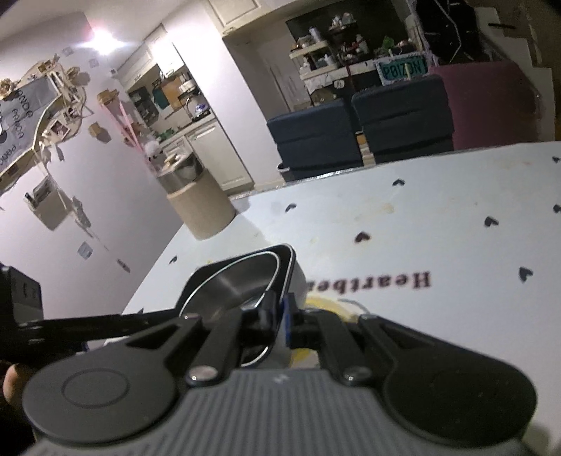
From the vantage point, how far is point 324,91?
183.2 centimetres

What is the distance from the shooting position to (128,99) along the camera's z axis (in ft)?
3.513

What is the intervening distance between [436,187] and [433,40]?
1593mm

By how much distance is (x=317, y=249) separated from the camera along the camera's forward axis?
46.2cm

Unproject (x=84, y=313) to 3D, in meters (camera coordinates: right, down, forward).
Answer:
(-0.830, 0.313, 0.849)

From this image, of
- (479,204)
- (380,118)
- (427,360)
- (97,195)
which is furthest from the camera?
(97,195)

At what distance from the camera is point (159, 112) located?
9.251ft

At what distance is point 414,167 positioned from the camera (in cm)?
51.6

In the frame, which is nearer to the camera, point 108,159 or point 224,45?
point 108,159

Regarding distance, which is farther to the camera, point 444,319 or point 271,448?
point 444,319

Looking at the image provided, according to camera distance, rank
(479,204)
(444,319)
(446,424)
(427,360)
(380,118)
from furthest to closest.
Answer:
1. (380,118)
2. (479,204)
3. (444,319)
4. (427,360)
5. (446,424)

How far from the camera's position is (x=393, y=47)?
1.401 m

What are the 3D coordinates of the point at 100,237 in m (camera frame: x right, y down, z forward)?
(-0.795, -0.005, 0.957)

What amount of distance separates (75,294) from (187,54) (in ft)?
6.748

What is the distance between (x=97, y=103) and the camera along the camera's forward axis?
92.4 centimetres

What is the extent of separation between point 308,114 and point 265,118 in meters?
1.302

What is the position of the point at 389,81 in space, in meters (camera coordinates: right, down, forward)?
(0.793, -1.143, 1.527)

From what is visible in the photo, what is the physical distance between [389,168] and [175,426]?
61.7 cm

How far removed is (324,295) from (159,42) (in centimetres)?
261.3

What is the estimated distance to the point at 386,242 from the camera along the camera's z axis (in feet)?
1.308

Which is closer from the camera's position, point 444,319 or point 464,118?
point 444,319

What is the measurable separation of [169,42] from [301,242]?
2388 mm

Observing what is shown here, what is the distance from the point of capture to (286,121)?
97.8 cm
